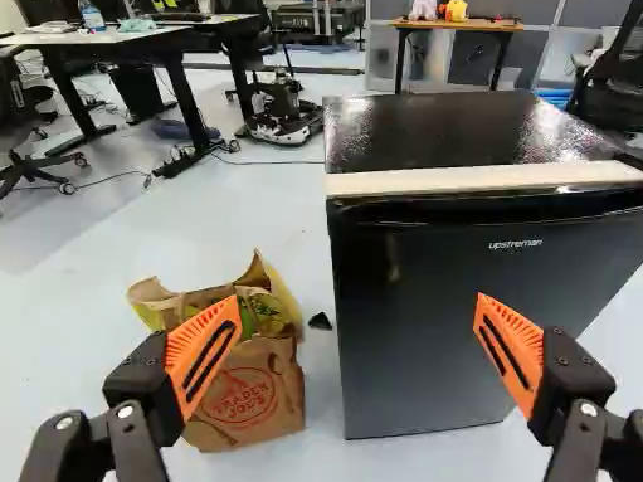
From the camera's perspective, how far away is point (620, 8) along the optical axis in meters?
2.021

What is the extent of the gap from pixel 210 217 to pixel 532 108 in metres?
1.495

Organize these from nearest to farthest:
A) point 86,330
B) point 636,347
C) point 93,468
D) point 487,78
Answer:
point 93,468 < point 636,347 < point 86,330 < point 487,78

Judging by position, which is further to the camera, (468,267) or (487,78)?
(487,78)

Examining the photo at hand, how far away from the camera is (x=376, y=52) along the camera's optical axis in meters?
3.005

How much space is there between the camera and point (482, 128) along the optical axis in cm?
44.3

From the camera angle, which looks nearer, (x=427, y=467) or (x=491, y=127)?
(x=491, y=127)

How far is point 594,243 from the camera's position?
0.341 metres

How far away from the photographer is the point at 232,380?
740mm

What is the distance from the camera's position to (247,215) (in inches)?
63.75

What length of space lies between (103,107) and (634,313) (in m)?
4.352

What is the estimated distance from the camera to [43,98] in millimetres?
1814

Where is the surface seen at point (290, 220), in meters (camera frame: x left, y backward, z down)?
(0.154, -1.560, -0.103)

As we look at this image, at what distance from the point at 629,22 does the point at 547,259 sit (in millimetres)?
1692

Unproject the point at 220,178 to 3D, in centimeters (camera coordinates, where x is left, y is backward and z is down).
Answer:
(61.8, -194.4, -39.3)

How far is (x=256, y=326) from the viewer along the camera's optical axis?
95.0 cm

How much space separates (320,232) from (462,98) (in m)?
1.003

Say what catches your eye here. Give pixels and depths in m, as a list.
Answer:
- black fridge (424, 327): 0.455 m
- orange-topped desk (480, 24): 2.163 m
- floor (53, 313): 1.240 m
- brown paper bag (252, 397): 0.766 m
